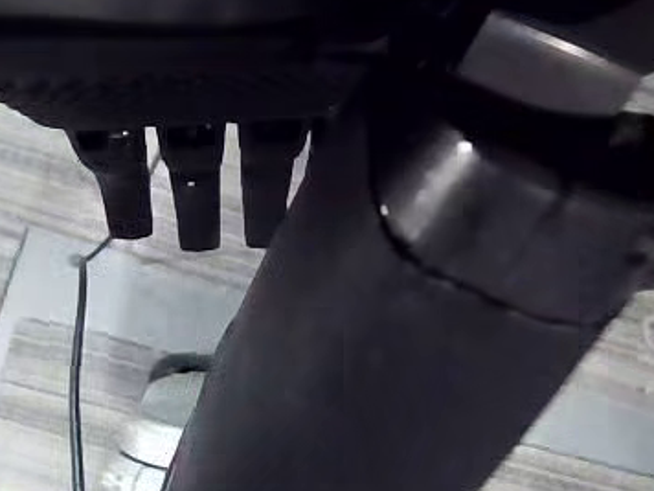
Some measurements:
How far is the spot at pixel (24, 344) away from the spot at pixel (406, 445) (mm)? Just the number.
703
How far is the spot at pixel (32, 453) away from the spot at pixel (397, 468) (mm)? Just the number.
711
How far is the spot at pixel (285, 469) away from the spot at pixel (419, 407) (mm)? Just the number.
22
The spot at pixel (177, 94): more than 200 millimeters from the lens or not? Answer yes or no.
No.
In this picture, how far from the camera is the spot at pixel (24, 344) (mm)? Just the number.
651
